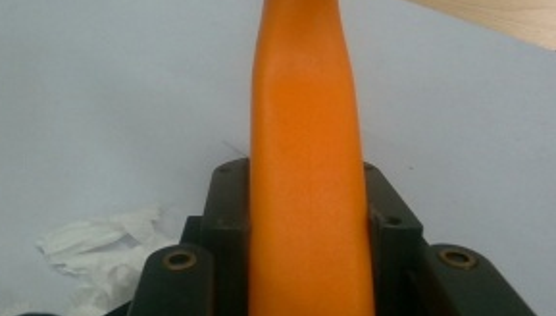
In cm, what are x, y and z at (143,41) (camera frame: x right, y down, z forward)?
(-7.4, -6.4, 22.8)

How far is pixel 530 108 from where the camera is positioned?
19.7 centimetres

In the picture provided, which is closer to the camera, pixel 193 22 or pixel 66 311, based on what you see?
pixel 66 311

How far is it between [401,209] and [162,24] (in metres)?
0.196

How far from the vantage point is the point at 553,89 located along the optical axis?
20.3cm

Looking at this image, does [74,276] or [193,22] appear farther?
[193,22]

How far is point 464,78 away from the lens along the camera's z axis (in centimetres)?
20.8

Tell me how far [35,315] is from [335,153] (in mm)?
60

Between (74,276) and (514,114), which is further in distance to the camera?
(514,114)

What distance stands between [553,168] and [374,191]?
0.131 meters

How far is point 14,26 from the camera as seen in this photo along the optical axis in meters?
0.237

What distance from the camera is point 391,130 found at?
0.192m

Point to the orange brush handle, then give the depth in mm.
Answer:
(306, 218), 80 mm

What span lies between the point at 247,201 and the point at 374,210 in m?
0.026

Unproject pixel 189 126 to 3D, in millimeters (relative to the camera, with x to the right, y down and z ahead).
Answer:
(-42, -15, 197)

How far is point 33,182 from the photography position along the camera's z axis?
0.181m

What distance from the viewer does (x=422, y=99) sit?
7.93 inches

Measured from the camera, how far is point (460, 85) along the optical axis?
206 millimetres
